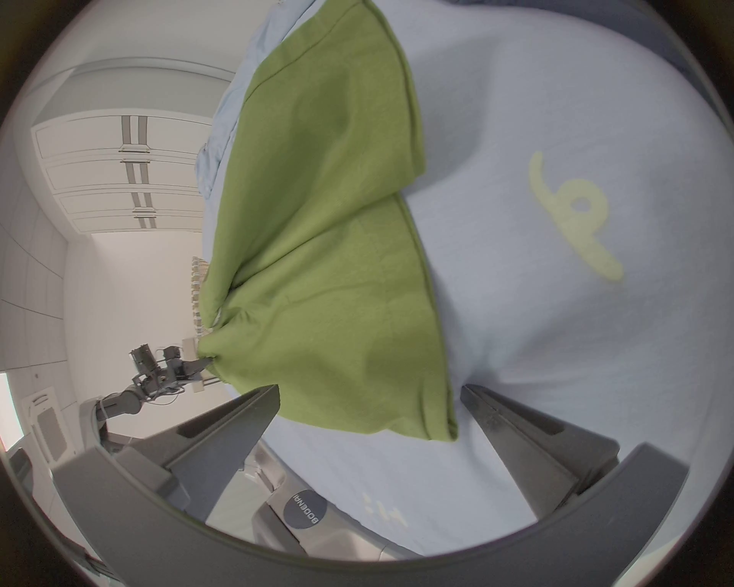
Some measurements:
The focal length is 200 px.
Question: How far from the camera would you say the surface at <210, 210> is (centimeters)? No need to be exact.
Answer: 67 cm.

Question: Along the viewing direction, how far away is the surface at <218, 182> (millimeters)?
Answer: 545 mm.

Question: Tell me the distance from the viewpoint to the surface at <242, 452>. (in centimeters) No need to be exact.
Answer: 6 cm.

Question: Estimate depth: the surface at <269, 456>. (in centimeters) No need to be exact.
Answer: 36 cm.

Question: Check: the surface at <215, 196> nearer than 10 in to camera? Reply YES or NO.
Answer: NO.

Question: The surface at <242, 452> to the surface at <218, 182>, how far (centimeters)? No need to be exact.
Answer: 82 cm.

